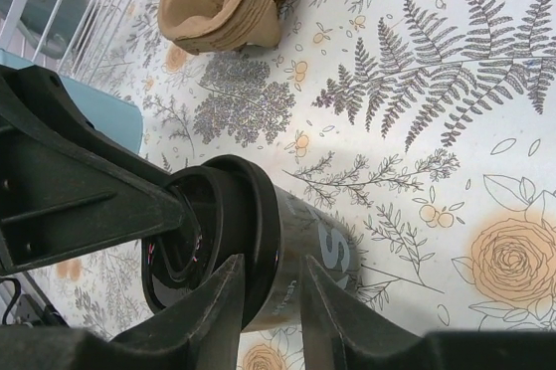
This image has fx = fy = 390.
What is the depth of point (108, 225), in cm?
18.5
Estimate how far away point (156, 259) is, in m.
0.194
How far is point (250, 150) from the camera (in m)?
0.315
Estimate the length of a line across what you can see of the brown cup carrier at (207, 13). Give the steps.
True size ≈ 9.6 cm
Edge pixels: (158, 13), (277, 13)
Size in the image = 277 − 158 = 119 px
